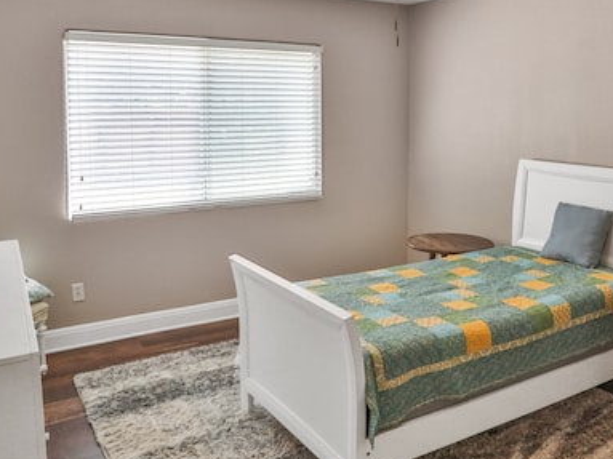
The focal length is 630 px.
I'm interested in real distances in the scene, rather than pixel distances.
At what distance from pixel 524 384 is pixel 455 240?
179 centimetres

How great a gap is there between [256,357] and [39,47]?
91.7 inches

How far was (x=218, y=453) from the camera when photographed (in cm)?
288

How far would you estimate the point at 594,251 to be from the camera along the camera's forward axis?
351cm

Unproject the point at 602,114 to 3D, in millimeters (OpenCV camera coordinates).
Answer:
(1782, -694, 3647)

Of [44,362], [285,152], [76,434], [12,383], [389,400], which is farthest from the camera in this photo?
[285,152]

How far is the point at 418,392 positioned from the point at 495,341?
0.45 meters

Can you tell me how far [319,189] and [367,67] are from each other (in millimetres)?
1060

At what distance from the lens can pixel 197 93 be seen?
442cm

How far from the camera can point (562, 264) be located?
3597 mm

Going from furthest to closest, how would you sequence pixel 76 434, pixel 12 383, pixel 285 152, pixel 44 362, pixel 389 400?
pixel 285 152 → pixel 44 362 → pixel 76 434 → pixel 389 400 → pixel 12 383

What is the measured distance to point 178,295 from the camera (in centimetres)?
455

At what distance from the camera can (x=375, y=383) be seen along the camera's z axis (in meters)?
2.30

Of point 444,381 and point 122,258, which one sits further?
point 122,258

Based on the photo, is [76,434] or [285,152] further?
[285,152]

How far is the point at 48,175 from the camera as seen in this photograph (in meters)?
4.05

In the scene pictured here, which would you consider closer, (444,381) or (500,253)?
(444,381)

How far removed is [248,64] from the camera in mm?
4575

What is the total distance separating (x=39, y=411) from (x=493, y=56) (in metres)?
3.76

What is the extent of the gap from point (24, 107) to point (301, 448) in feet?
8.57

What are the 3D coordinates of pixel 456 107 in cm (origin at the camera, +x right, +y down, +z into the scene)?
(116, -94, 476)

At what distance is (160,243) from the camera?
4.44 meters

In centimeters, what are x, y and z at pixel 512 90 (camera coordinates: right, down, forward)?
(143, -97, 426)
